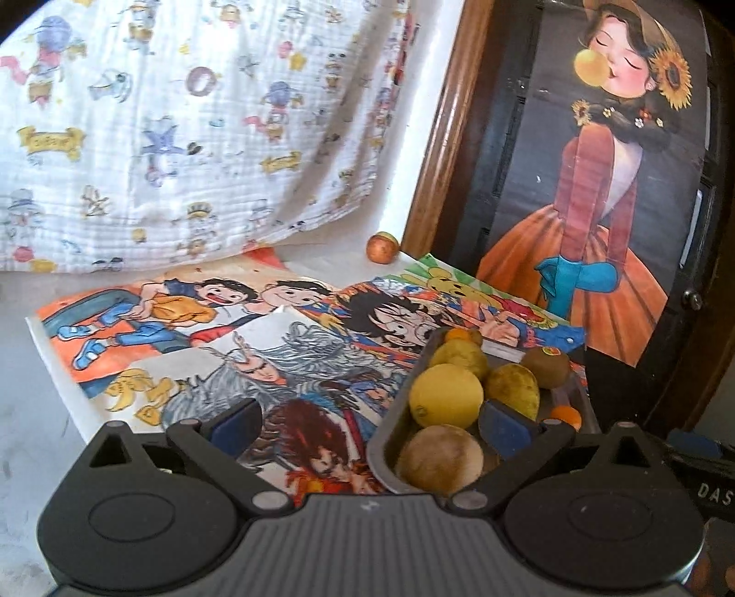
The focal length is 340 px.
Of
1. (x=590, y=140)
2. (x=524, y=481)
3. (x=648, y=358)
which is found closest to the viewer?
(x=524, y=481)

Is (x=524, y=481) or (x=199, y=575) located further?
(x=524, y=481)

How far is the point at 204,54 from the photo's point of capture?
0.236m

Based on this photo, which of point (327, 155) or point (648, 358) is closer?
point (327, 155)

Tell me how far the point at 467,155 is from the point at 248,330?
0.843 m

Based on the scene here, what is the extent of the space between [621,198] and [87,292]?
112.1 cm

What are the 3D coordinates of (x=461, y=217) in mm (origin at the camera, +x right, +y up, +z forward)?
(263, 290, 936)

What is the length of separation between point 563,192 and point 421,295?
0.591m

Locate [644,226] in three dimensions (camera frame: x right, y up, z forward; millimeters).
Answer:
(761, 254, 694)

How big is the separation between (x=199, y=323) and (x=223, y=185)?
0.168 m

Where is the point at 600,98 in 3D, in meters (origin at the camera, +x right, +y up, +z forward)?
(0.650, 0.621, 0.644)

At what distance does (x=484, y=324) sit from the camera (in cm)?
48.7

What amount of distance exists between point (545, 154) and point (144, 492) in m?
1.020

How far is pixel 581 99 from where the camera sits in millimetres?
671

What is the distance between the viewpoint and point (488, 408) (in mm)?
128

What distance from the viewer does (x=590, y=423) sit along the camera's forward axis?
27.8 cm

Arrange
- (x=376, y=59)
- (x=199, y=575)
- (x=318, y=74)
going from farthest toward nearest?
(x=376, y=59) → (x=318, y=74) → (x=199, y=575)

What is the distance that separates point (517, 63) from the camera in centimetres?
71.9

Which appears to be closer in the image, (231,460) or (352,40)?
(231,460)

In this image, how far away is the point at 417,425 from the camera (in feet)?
0.823

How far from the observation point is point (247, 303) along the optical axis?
14.86 inches

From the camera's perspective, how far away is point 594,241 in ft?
2.550

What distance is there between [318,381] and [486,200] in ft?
2.678
